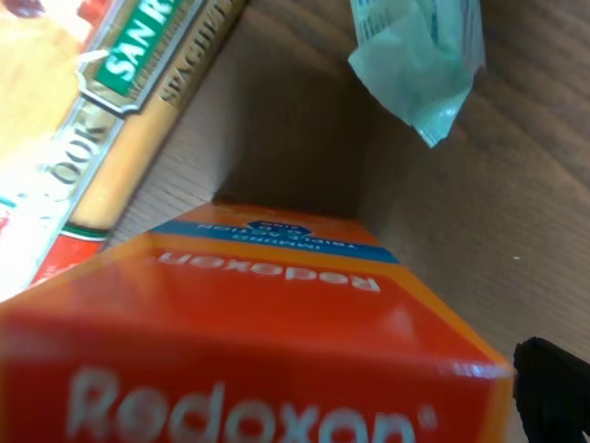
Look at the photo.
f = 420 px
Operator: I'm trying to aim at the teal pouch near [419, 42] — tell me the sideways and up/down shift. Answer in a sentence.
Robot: That's 3.4cm right and 6.2cm up.
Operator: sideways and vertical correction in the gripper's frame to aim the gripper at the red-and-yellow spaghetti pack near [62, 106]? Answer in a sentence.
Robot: Shift 9.2cm left and 3.8cm up.
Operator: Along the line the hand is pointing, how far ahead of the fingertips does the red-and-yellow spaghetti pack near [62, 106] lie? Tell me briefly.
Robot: The red-and-yellow spaghetti pack near [62, 106]: 8.6cm.
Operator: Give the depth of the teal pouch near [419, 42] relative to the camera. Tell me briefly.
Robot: 12.9cm.
